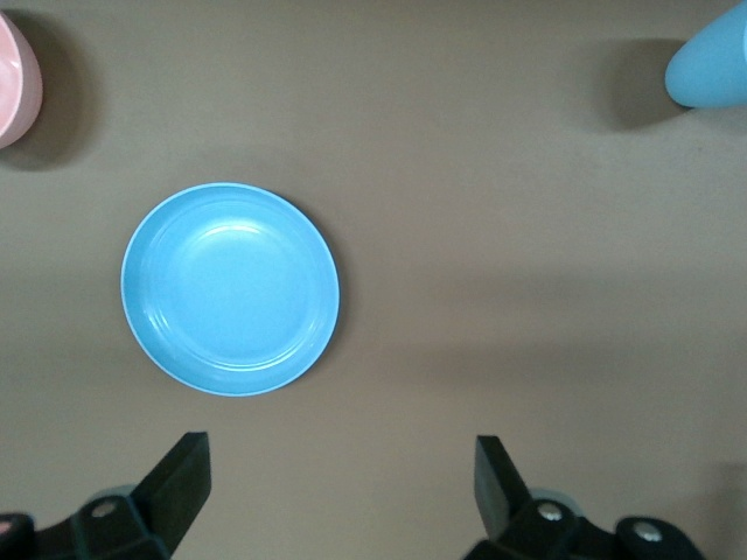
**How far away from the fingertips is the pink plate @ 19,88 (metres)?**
~0.384 m

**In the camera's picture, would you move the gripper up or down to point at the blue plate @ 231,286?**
Up

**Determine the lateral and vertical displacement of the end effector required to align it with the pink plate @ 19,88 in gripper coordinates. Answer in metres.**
0.263 m left, then 0.187 m up

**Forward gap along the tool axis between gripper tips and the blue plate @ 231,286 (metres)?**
~0.271 m

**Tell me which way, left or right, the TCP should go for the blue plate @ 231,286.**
Left

